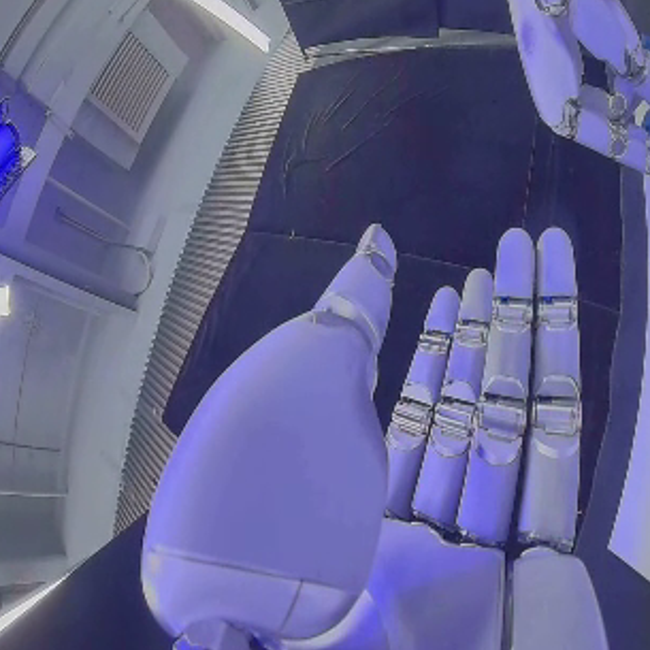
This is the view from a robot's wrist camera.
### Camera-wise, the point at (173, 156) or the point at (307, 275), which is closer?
Of the point at (173, 156) and the point at (307, 275), the one in front from the camera's view is the point at (307, 275).

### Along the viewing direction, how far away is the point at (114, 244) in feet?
The camera sees the point at (114, 244) at a depth of 5 ft.

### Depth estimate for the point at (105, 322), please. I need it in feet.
The depth of the point at (105, 322) is 5 ft.

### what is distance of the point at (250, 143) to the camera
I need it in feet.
The picture puts the point at (250, 143) at a depth of 4 ft.

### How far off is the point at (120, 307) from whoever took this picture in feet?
The camera's distance to the point at (120, 307) comes out to 5 ft.

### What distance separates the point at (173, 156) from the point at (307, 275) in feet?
Going straight from the point at (173, 156) to the point at (307, 275) covers 4 ft.

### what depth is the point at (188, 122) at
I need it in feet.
Looking through the camera, the point at (188, 122) is about 5 ft away.

